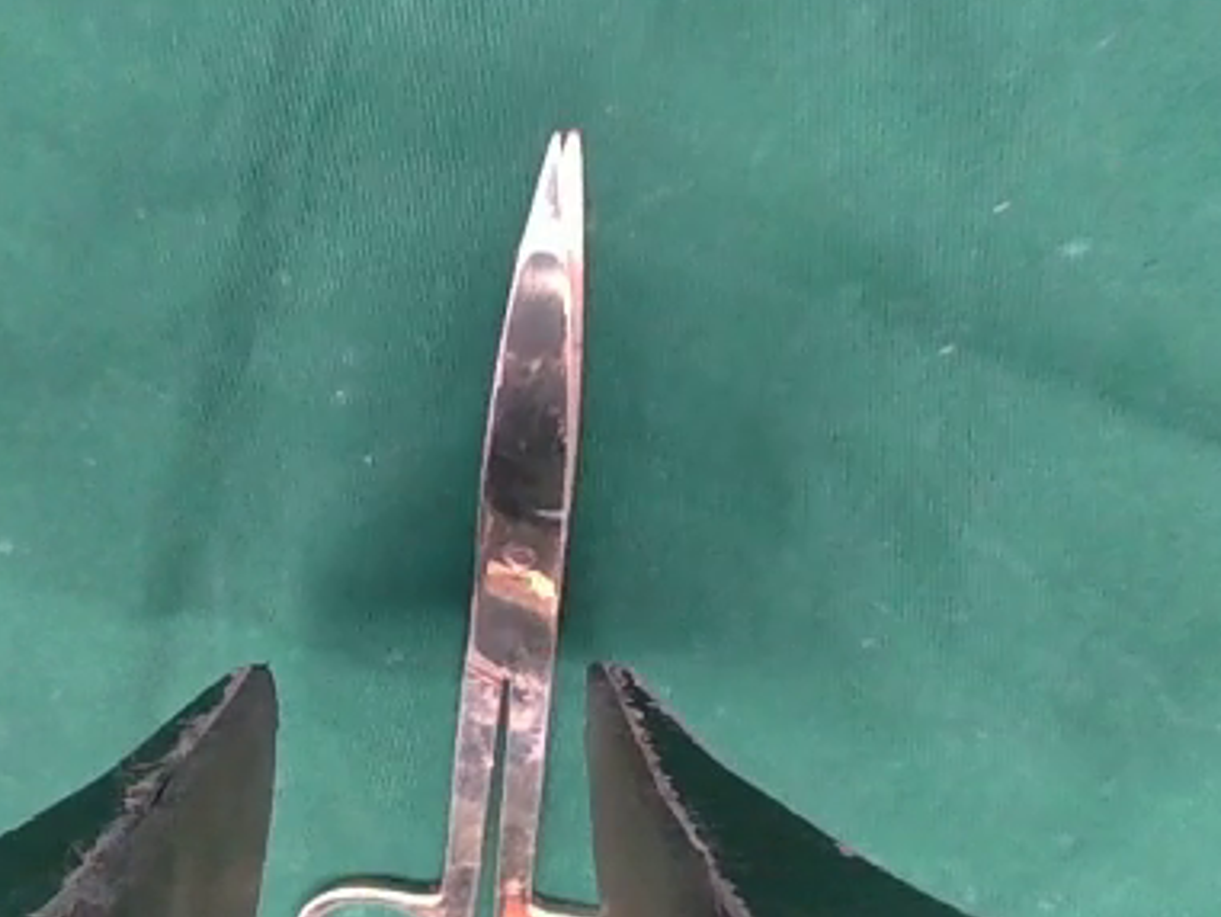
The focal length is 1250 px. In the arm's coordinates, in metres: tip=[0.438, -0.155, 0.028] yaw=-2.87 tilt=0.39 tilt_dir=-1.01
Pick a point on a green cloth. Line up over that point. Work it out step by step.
Green cloth: at (1027, 59)
Where the gripper would land: (445, 635)
Offset right in the picture ≈ 0.056 m
Offset up in the picture ≈ 0.072 m
Picture right, in the arm's axes = (cos(yaw), sin(yaw)) = (cos(-2.87), sin(-2.87)) = (-0.963, -0.268)
Picture up, in the arm's axes = (-sin(yaw), cos(yaw)) = (0.268, -0.963)
Move = offset right · picture right + offset up · picture up = 0.056 · (-0.963, -0.268) + 0.072 · (0.268, -0.963) = (-0.035, -0.084) m
Target = tip + move = (0.438, -0.155) + (-0.035, -0.084) = (0.403, -0.239) m
Distance to move = √((-0.035)² + (-0.084)²) = 0.091 m
Lined up to begin with (within 0.02 m)? 0.091 ≥ 0.02, so no
